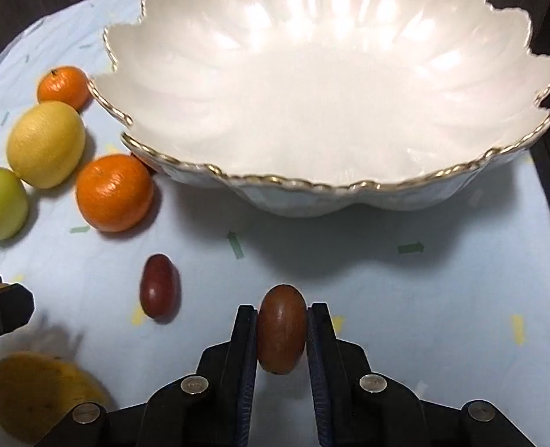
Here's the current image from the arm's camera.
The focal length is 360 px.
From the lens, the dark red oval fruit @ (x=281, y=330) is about 11.4 centimetres away.
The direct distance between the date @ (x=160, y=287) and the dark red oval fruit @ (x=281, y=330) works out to 7.7 centimetres.
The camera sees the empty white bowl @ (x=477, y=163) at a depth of 11.4 centimetres.
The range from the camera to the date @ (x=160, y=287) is 16.5 centimetres.
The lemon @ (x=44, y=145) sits 18.9 centimetres from the camera.
